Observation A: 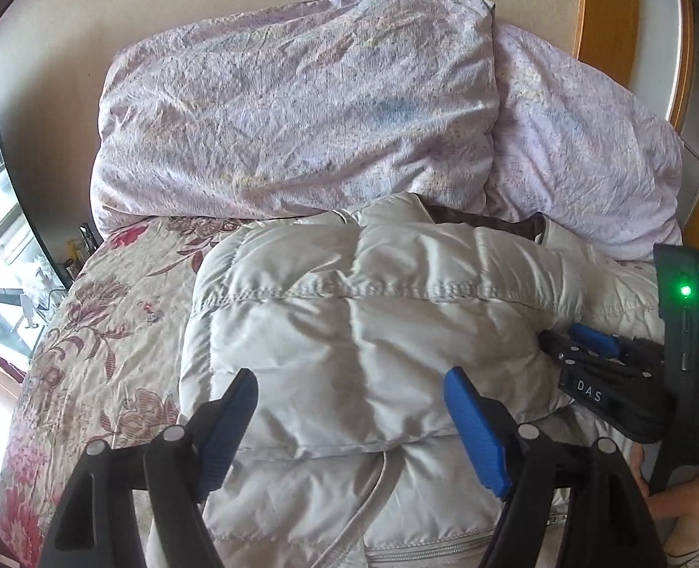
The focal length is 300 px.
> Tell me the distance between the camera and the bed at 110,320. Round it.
25 cm
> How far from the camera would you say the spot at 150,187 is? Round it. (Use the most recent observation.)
33 cm
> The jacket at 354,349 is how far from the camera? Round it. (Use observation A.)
17 cm
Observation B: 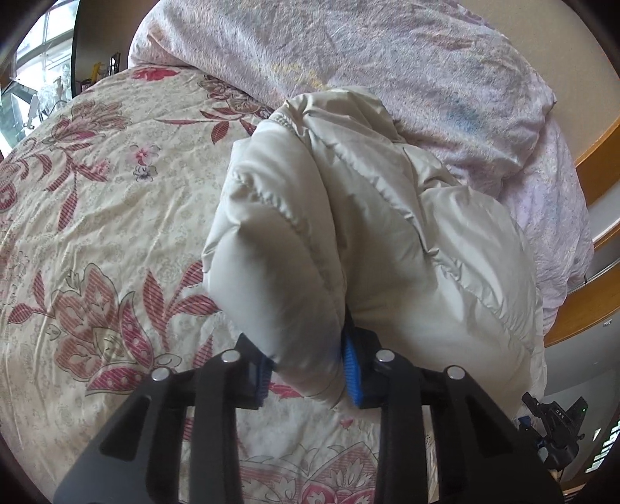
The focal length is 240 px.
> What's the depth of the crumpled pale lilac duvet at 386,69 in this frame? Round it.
21 cm
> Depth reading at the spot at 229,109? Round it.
22 cm
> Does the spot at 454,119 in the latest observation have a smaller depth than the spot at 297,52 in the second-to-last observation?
yep
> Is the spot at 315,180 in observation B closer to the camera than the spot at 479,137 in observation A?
yep
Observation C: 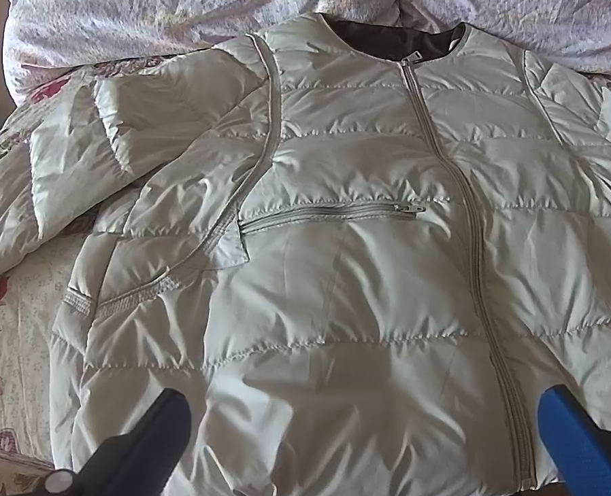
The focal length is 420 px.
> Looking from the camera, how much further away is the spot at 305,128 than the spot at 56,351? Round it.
12 cm
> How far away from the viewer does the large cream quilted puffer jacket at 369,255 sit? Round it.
26 cm
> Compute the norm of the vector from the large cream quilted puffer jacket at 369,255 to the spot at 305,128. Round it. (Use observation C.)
16 cm
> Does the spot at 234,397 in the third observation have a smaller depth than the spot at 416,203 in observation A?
yep
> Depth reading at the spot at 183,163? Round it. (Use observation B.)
16 cm
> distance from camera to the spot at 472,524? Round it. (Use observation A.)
11 cm
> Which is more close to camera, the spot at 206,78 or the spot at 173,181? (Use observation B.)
the spot at 173,181
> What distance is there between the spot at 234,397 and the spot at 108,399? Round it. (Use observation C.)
8 cm
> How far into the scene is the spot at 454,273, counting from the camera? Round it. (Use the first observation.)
20 cm
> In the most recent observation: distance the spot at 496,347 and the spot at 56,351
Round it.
29 cm
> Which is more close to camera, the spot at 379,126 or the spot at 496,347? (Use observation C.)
the spot at 496,347
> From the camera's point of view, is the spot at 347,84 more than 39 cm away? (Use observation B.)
nope
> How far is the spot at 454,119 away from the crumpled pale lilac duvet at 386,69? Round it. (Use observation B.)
11 cm
